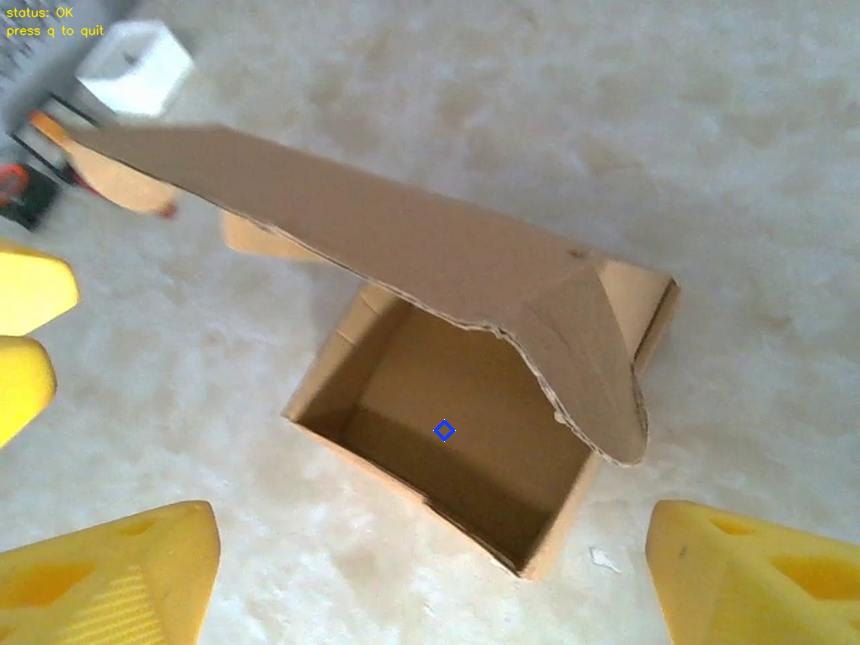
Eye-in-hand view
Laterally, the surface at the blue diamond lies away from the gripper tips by 0.8 centimetres to the right.
